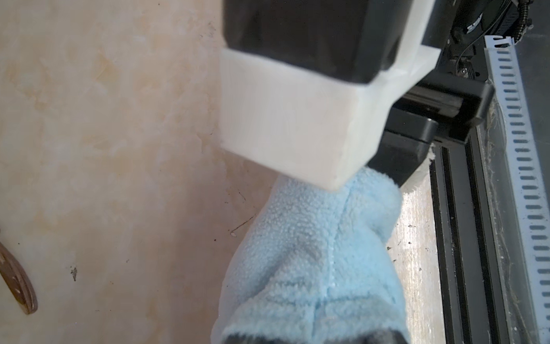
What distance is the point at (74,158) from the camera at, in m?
The point at (74,158) sits about 0.368 m away.

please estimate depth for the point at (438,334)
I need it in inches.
It's about 10.1 in away.

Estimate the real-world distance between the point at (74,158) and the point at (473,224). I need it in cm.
I get 49.1 cm.

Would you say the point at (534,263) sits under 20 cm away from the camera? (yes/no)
No.

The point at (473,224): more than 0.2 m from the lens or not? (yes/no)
Yes.

